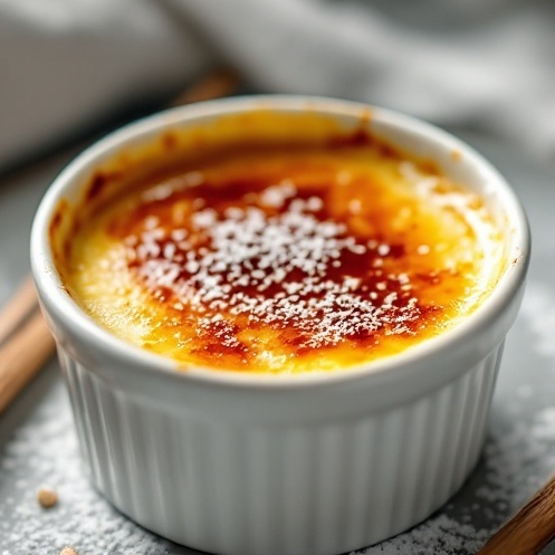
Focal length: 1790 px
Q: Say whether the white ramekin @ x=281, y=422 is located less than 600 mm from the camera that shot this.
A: Yes
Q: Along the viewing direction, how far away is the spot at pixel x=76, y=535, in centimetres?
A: 32.6 cm
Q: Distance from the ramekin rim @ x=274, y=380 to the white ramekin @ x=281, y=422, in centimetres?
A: 0.8 cm
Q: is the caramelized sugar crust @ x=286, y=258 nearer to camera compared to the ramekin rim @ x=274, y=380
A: No
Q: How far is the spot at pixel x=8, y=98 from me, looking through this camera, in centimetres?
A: 41.1 cm
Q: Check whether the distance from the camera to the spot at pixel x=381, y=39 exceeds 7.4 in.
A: Yes
